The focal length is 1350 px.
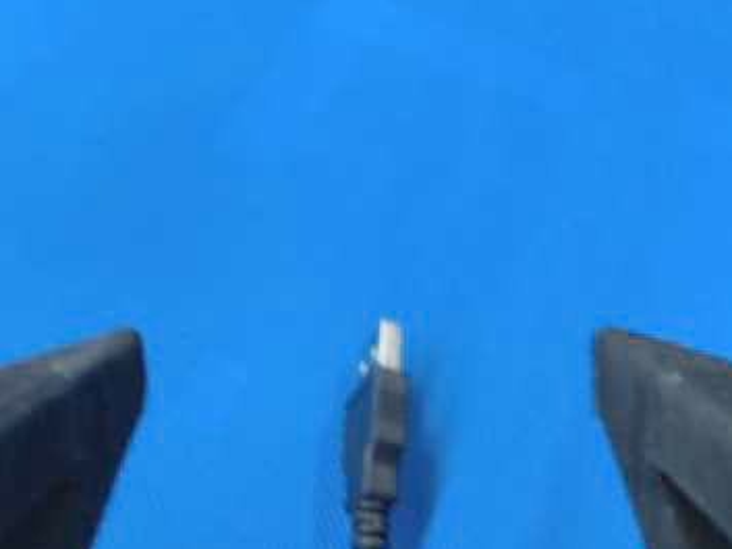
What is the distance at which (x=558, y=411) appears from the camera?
11.23 inches

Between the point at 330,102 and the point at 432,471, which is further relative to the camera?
the point at 330,102

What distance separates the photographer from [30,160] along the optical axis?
0.315 meters

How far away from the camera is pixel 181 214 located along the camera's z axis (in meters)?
0.309

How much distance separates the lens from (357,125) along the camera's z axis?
0.333m

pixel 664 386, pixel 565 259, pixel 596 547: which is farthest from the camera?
pixel 565 259

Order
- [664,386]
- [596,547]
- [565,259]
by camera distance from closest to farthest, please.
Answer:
[664,386], [596,547], [565,259]

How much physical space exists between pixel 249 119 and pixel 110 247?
5.2 centimetres

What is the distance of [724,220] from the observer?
324 millimetres

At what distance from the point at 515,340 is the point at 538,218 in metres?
0.037

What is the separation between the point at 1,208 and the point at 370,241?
0.083m

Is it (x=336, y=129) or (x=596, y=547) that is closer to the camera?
(x=596, y=547)

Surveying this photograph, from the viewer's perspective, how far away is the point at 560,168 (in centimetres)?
33.0

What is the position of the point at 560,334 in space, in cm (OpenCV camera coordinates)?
(4.3, 1.3, 29.8)

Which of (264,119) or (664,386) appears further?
(264,119)

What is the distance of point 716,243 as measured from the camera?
32.0 centimetres

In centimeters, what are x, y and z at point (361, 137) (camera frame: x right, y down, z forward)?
(-0.1, -3.3, 33.0)

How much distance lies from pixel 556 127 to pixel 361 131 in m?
0.050

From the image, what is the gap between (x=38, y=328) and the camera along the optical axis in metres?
0.284

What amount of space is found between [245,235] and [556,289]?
7.2cm

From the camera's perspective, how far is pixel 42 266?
295mm

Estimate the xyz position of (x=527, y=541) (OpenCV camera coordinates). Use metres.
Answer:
(0.032, 0.053, 0.265)

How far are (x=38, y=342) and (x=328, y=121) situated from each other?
9.4 centimetres
